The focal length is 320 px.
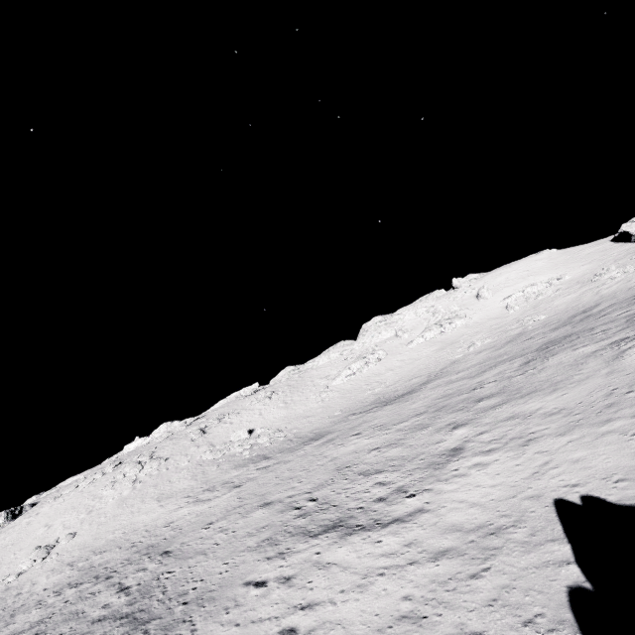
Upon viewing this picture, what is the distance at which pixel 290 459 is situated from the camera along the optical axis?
2980 centimetres

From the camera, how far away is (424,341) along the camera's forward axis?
57750mm

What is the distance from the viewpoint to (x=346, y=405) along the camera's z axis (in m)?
44.7

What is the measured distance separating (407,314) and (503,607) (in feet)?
227

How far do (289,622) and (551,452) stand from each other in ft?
40.8

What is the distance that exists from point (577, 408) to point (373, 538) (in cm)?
1202

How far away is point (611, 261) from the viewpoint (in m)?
50.0

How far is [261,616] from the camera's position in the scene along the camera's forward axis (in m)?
11.6

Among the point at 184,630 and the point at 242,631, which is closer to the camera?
the point at 242,631

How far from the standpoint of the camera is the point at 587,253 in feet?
191

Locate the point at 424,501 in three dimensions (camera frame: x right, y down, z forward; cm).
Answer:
(494, 853, 1472)

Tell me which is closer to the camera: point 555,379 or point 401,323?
point 555,379

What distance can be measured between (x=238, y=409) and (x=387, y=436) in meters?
36.3

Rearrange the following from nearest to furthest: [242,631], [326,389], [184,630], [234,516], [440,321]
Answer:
[242,631]
[184,630]
[234,516]
[326,389]
[440,321]

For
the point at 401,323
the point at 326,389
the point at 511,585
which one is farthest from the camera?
the point at 401,323

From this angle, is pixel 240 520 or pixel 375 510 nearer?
pixel 375 510

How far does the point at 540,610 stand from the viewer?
8016 millimetres

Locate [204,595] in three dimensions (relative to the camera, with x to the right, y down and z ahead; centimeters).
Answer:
(-497, 1228, 1401)

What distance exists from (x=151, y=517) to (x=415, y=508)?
1060 inches

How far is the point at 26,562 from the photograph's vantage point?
1130 inches

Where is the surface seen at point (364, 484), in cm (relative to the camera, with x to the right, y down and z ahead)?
(276, 979, 1859)

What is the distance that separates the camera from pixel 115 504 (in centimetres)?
3519

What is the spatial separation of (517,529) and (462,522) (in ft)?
6.84
